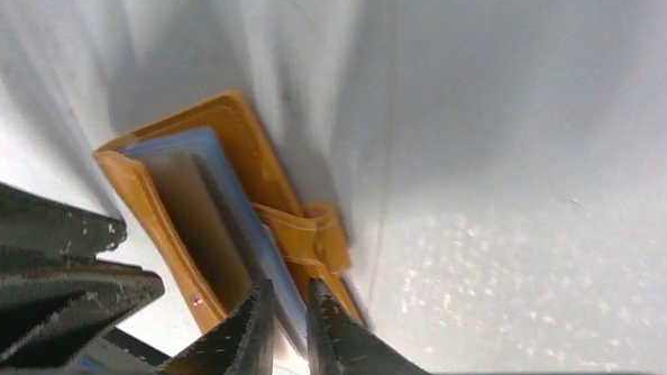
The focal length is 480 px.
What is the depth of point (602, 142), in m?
0.10
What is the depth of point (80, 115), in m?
0.19
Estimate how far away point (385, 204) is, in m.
0.14
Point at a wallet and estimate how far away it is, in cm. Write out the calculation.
Location: (183, 217)
Edges: (173, 115), (294, 312)
Size in pixels = sqrt((294 - 173)^2 + (312 - 115)^2) = 231 px
Actual size ≈ 7.7 cm
Distance from the camera = focal length * actual size / size in pixels = 480 * 7.7 / 231 = 16.0 cm
